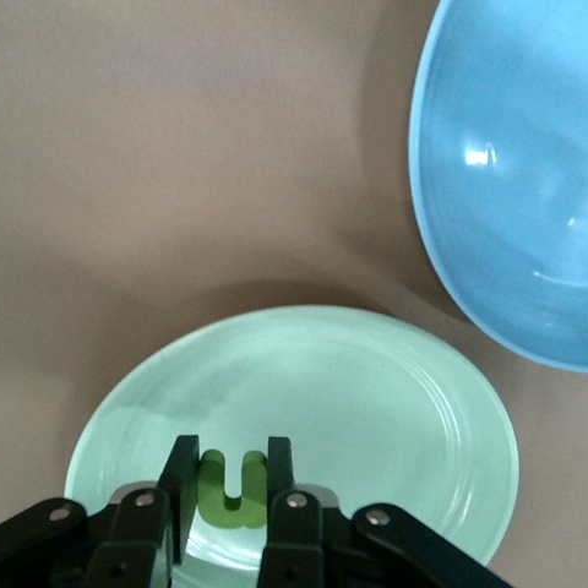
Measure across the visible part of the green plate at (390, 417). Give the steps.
Real size ≈ 17.1 cm
Edges: (108, 396), (516, 448)
Size in pixels = sqrt((516 - 108)^2 + (448 - 396)^2) = 411 px
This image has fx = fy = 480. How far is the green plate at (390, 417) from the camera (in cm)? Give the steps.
Distance from the camera = focal length * real size / size in pixels = 480 * 17.1 / 411 = 20.0 cm
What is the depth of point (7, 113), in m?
0.166
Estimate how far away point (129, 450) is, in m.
0.202
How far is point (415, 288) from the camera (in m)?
0.202
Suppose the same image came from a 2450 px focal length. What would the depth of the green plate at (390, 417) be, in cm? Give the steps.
Distance from the camera = focal length * real size / size in pixels = 2450 * 17.1 / 411 = 101.9 cm
